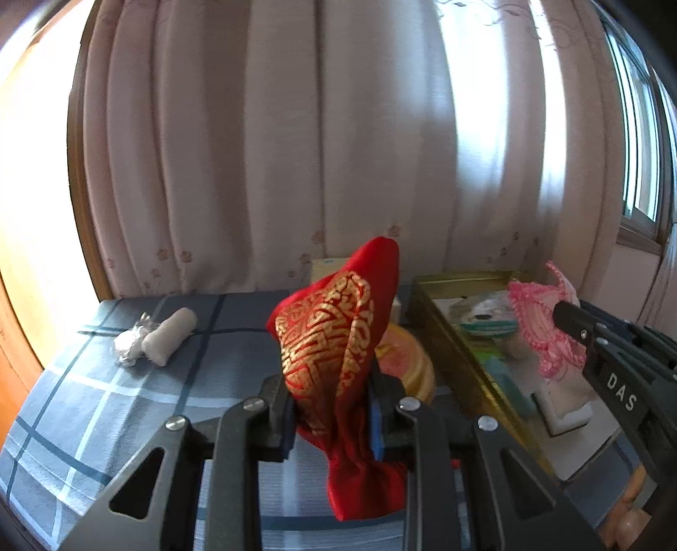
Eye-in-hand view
> Tell me the depth offset from the spot at column 311, row 155 to the spot at column 543, row 228. (in mm) Tell me briefly.
86 mm more distance.
> What's the spatial distance between the spot at column 543, row 228 and the spot at column 165, row 121 (mm)? Tell me briefly.
~626 mm
> what depth is the spot at column 123, row 274 at
(in mm) Tell me briefly.
Looks like 319 mm.
> Distance from camera: which is greater, the spot at column 303, row 168 or the spot at column 369, row 350? Tell me briefly.
It would be the spot at column 303, row 168.
> I need to know if the spot at column 165, row 121 is closer than 400 mm to the camera. Answer yes or no.
Yes
> Compute the depth of the spot at column 167, row 254 in camera coordinates. (in mm) Tell me briefly.
Somewhere near 329 mm.
